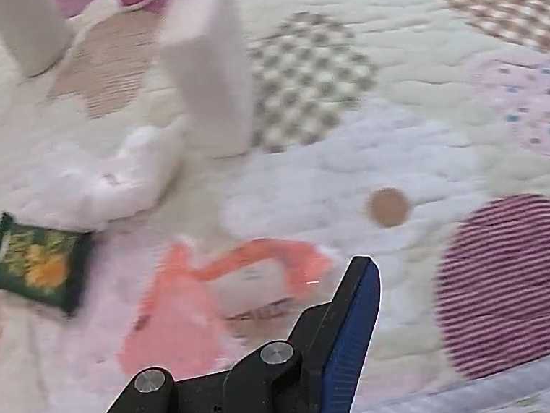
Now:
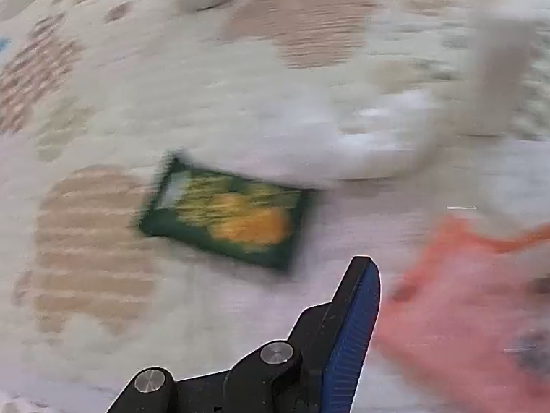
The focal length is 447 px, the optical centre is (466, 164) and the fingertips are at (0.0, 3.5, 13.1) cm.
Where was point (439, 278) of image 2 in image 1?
[159, 309]
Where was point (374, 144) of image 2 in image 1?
[118, 185]
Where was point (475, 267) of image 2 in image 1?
[183, 297]
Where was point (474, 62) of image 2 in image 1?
[175, 90]
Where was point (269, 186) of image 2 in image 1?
[61, 235]
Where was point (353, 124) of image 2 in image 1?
[107, 169]
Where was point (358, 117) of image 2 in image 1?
[112, 161]
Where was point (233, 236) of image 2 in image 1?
[36, 282]
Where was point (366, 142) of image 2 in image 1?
[113, 184]
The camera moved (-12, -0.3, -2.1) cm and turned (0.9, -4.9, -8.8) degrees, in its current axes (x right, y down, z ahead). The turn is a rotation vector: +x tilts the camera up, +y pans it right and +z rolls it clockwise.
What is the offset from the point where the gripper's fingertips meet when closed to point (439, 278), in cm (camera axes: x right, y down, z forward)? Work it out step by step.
In image 1: (159, 309)
Lens distortion: too large to triangulate
Depth by eye ≈ 18.8 cm
Right of the camera = (x − centre x) × depth / focal length = (439 − 466) × 18.8 / 447 = -1.1 cm
Down from the camera = (y − centre y) × depth / focal length = (278 − 164) × 18.8 / 447 = 4.8 cm
Offset = (right, down, depth) − fingertips = (-1.1, 4.8, 18.8) − (0.0, 3.5, 13.1) = (-1.1, 1.3, 5.7) cm
Between the fingers? no
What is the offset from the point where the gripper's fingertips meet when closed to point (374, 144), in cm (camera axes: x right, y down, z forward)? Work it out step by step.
In image 1: (118, 185)
Lens distortion: too large to triangulate
Depth by eye ≈ 21.4 cm
Right of the camera = (x − centre x) × depth / focal length = (374 − 466) × 21.4 / 447 = -4.4 cm
Down from the camera = (y − centre y) × depth / focal length = (144 − 164) × 21.4 / 447 = -1.0 cm
Offset = (right, down, depth) − fingertips = (-4.4, -1.0, 21.4) − (0.0, 3.5, 13.1) = (-4.4, -4.5, 8.3) cm
Between the fingers? no
